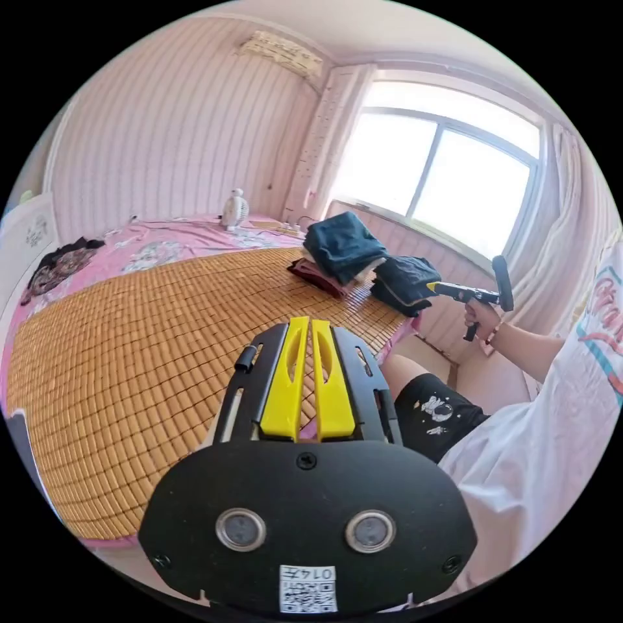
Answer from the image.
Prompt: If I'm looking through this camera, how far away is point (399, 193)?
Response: approximately 1435 mm

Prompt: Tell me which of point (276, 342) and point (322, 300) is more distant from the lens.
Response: point (322, 300)

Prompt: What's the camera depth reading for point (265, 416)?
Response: approximately 64 mm

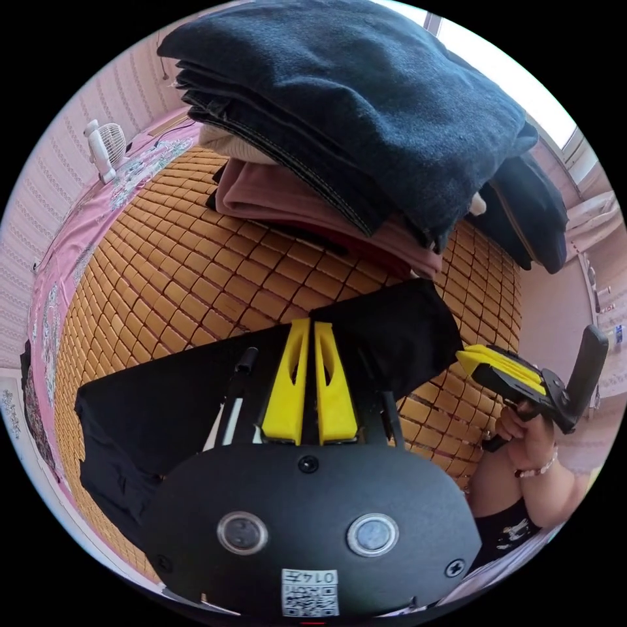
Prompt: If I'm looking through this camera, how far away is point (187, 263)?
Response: approximately 190 mm

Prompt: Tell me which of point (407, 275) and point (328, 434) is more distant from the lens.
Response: point (407, 275)

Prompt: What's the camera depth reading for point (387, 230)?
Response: approximately 132 mm

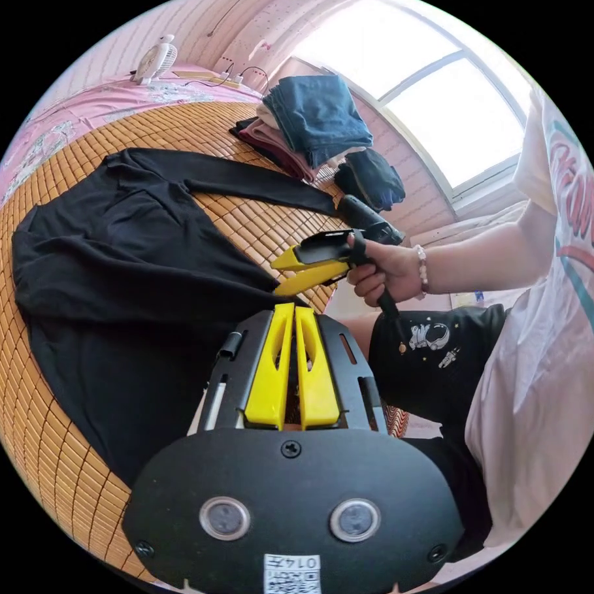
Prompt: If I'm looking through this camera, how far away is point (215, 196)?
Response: approximately 308 mm

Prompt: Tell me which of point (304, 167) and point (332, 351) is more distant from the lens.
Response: point (304, 167)

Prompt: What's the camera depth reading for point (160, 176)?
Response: approximately 244 mm

